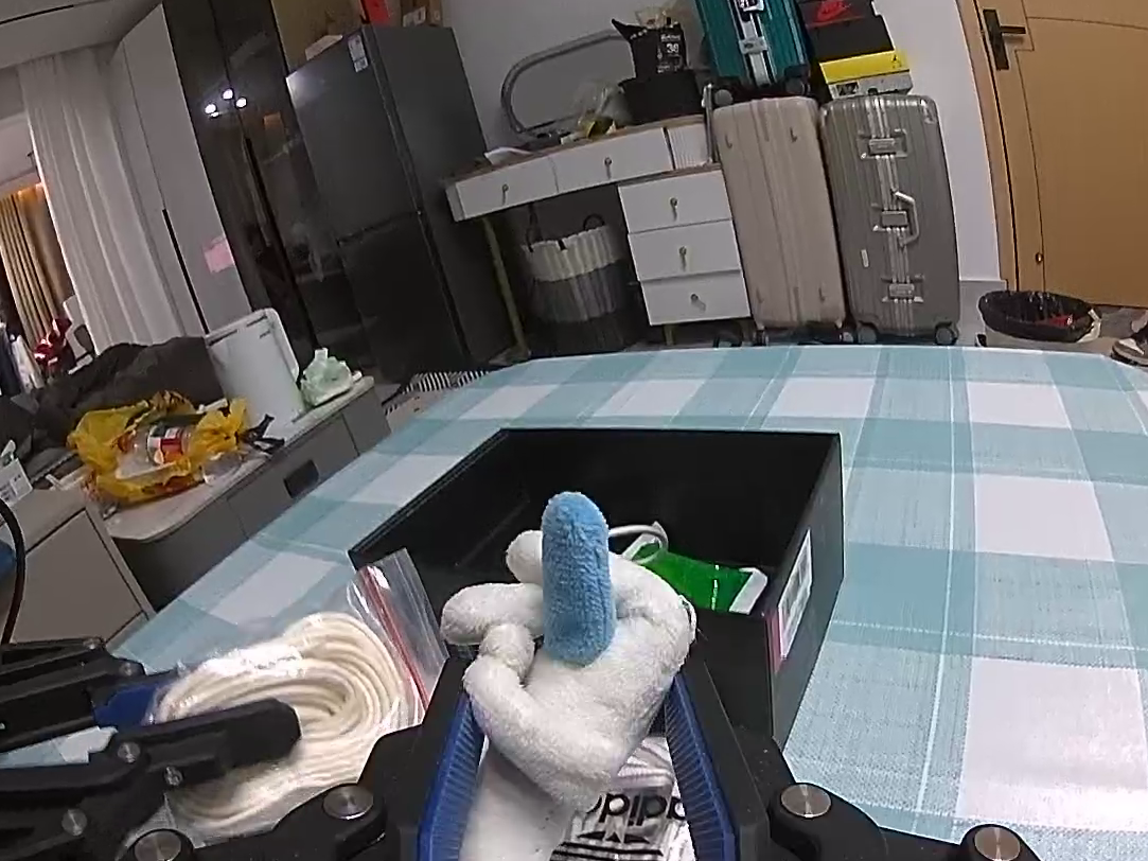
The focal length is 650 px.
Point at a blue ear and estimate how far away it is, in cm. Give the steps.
Pixel: (575, 529)
Edges: (575, 492), (580, 663)
Size in pixels = sqrt((580 - 575)**2 + (663 - 492)**2) = 171 px
Real size ~ 3.0 cm
Depth = focal length * real size / size in pixels = 650 * 3.0 / 171 = 11.4 cm
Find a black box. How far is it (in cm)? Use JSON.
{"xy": [734, 496], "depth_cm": 29.0}
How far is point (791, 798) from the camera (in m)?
0.077
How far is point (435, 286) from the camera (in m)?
2.302
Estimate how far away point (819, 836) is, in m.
0.069
